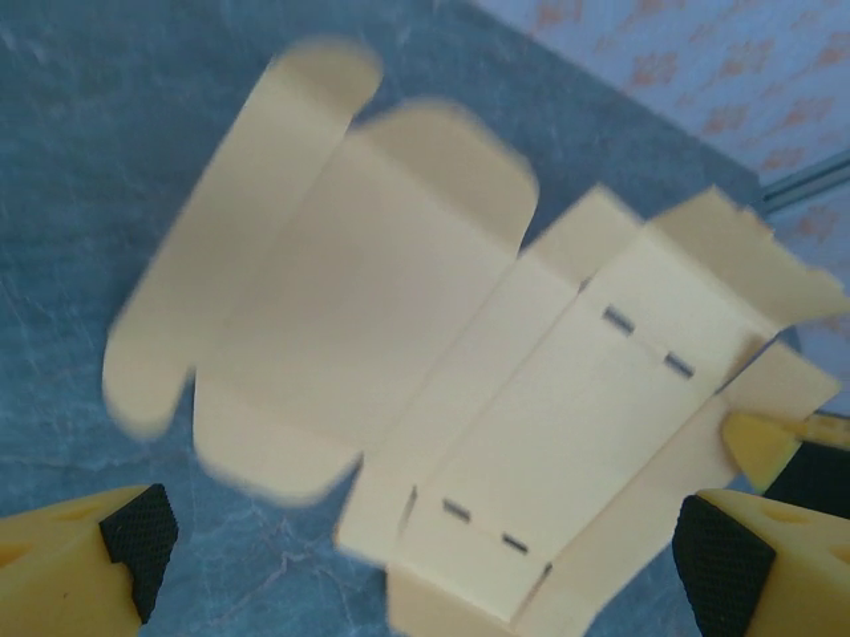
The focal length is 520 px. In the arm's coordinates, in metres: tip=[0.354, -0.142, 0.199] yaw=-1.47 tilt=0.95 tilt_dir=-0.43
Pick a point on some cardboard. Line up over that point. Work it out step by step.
Cardboard: at (529, 404)
Where the gripper would land: (193, 505)
Gap right in the picture ≈ 0.155 m
Gap up in the picture ≈ 0.052 m
Picture right, in the arm's axes = (cos(yaw), sin(yaw)) = (cos(-1.47), sin(-1.47)) = (0.101, -0.995)
Picture up, in the arm's axes = (-sin(yaw), cos(yaw)) = (0.995, 0.101)
Move = gap right · picture right + gap up · picture up = 0.155 · (0.101, -0.995) + 0.052 · (0.995, 0.101) = (0.067, -0.149) m
Target = tip + move = (0.354, -0.142) + (0.067, -0.149) = (0.421, -0.291) m
Distance to move = √(0.067² + (-0.149)²) = 0.163 m
Lined up before moving (within 0.02 m)? 0.163 ≥ 0.02, so no
